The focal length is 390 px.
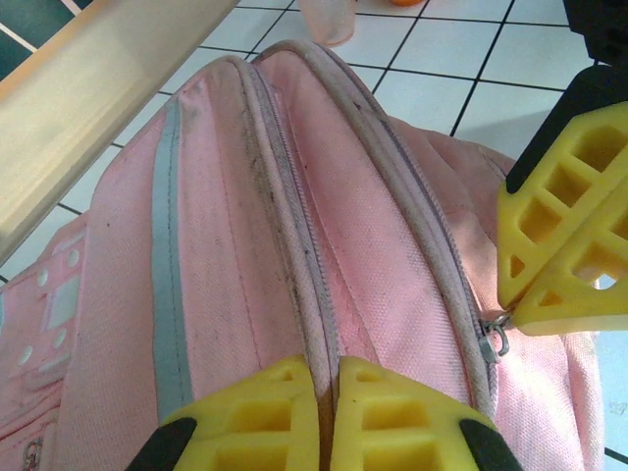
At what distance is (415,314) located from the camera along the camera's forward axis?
0.336ft

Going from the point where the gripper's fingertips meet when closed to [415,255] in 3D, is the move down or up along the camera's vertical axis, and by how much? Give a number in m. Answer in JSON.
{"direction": "up", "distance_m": 0.029}

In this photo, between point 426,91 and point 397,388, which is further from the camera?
point 426,91

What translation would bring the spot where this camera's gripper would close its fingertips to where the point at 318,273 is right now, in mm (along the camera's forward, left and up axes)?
(3, 0, 25)

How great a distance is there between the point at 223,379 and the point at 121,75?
0.53 metres

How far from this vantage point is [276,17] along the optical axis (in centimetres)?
56.4

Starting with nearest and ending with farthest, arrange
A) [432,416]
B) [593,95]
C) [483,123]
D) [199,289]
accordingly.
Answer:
[432,416]
[593,95]
[199,289]
[483,123]

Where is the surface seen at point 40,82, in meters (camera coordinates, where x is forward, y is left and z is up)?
(0.443, 0.313, 0.178)

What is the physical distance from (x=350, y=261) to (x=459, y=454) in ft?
0.20

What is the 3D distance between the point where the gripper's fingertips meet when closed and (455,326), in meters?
0.04

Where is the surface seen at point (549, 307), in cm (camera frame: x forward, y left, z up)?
(10.5, -6.5, -1.9)

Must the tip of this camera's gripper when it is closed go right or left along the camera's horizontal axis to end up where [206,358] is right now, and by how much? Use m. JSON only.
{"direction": "left", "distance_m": 0.037}

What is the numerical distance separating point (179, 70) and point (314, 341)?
570mm

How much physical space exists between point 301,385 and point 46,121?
0.52 metres

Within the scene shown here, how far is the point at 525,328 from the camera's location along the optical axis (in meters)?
0.11

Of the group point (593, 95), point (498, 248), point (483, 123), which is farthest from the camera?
point (483, 123)

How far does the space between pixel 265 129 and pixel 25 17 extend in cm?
45.9

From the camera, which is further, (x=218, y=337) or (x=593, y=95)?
(x=218, y=337)

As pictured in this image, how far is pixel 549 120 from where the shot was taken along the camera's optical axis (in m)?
0.11

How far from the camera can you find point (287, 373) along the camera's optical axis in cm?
8.2

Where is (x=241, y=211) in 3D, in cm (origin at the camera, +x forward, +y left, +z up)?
(13.6, 2.5, 0.9)

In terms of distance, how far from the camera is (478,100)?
0.39 m

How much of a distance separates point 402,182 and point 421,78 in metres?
0.36

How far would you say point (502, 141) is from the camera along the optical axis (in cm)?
35.6

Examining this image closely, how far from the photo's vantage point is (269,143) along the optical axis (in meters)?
0.13

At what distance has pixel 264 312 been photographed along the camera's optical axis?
11.7cm

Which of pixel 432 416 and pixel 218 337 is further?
pixel 218 337
